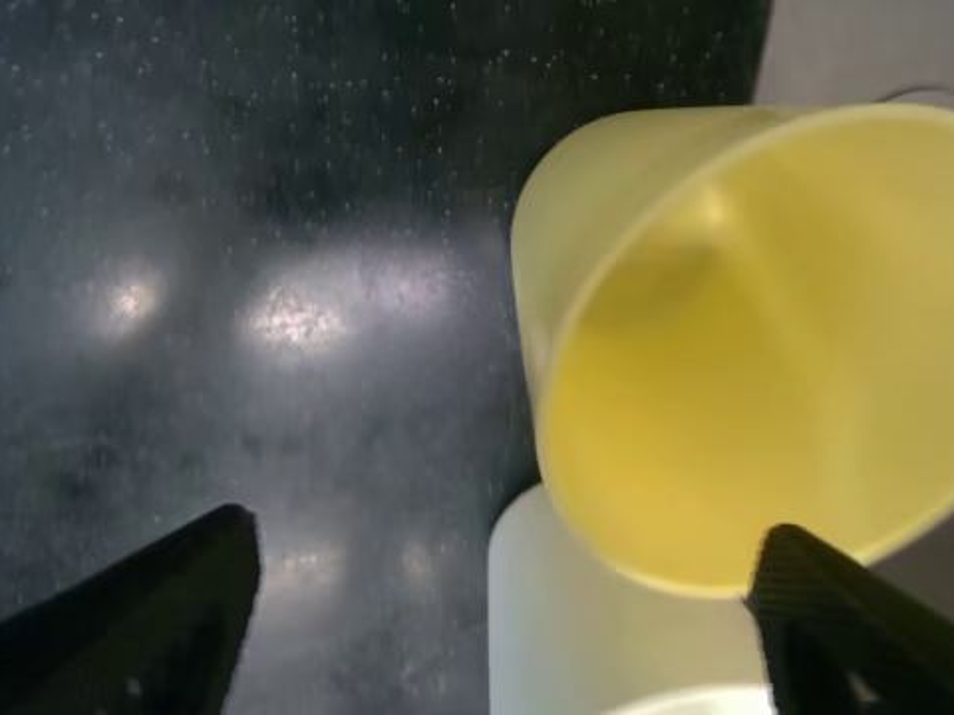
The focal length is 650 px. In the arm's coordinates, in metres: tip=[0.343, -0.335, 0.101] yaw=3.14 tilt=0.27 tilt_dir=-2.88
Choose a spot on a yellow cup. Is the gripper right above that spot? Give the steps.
Yellow cup: at (788, 358)
Spot straight below the gripper: (414, 371)
Offset right in the picture: about 0.072 m
Offset up in the picture: about 0.018 m
Picture right, in the arm's axes = (cos(yaw), sin(yaw)) = (cos(3.14), sin(3.14)) = (-1.000, 0.002)
Picture up, in the arm's axes = (-sin(yaw), cos(yaw)) = (-0.002, -1.000)
Move = offset right * picture right + offset up * picture up = 0.072 * (-1.000, 0.002) + 0.018 * (-0.002, -1.000) = (-0.072, -0.018) m
Target = tip + move = (0.343, -0.335) + (-0.072, -0.018) = (0.271, -0.353) m
Distance to move = sqrt((-0.072)^2 + (-0.018)^2) = 0.074 m
Lined up (within 0.02 m)? 0.074 >= 0.02, so no
